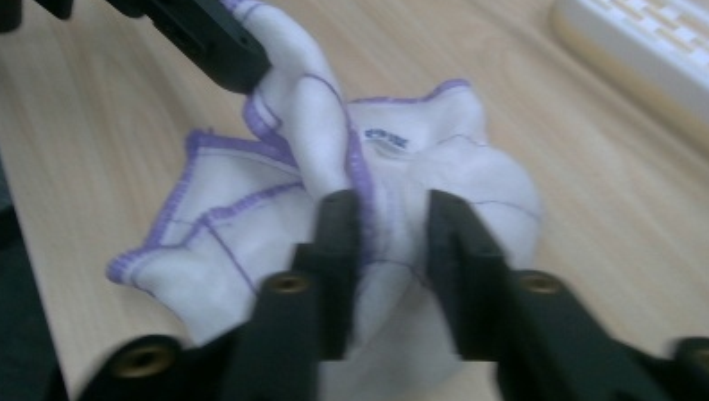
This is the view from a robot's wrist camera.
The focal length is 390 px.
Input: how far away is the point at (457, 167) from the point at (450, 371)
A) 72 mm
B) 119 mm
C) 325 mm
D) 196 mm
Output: A) 72 mm
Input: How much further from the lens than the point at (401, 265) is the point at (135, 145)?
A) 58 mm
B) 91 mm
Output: B) 91 mm
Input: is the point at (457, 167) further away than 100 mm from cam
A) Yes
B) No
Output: A) Yes
